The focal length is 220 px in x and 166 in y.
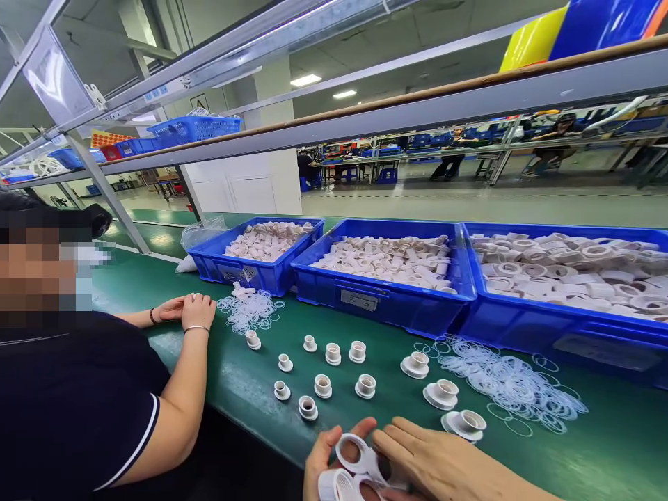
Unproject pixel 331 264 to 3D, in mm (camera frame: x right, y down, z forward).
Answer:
(-12, 56, 682)

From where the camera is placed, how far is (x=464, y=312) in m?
0.565

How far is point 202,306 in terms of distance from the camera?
47.4 cm

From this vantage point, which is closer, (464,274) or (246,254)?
(464,274)

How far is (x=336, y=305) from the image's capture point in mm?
625

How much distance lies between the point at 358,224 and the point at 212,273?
0.637 meters

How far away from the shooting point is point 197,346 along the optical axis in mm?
403

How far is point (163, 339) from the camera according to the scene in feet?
1.591

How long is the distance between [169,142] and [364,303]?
904 mm

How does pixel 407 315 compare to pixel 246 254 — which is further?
pixel 246 254

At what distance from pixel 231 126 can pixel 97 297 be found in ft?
3.206

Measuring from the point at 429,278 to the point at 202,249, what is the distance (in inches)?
26.60

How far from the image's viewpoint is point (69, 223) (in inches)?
9.36

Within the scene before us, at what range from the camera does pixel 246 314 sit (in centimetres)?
56.9

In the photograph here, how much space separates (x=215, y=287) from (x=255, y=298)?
0.792 ft

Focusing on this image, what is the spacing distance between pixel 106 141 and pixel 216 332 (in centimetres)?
100.1

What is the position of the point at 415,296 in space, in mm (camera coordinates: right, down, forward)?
(146, 118, 507)

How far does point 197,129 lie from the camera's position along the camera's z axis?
575 mm

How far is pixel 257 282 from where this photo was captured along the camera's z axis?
654mm

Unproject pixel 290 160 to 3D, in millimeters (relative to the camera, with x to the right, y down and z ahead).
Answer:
(-447, -1278, 2307)
